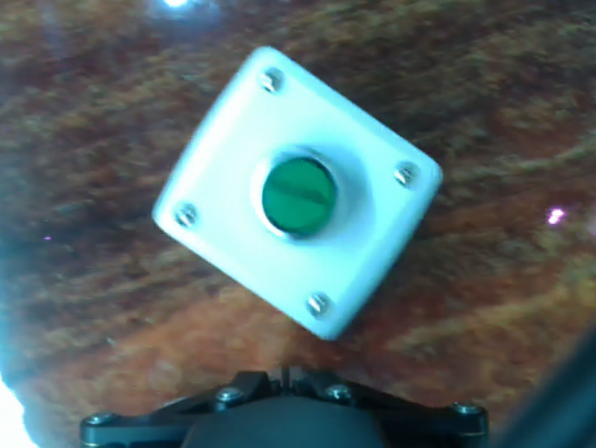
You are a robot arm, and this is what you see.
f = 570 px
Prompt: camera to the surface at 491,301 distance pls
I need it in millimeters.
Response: 265 millimeters.

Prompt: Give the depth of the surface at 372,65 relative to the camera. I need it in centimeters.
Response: 25.7 centimeters.

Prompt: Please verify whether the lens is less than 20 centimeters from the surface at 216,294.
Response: No.

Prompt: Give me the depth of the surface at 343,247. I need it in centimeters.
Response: 18.6 centimeters.

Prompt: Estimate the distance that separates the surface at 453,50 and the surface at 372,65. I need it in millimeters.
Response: 36 millimeters.

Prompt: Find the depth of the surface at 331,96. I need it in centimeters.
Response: 18.4 centimeters.

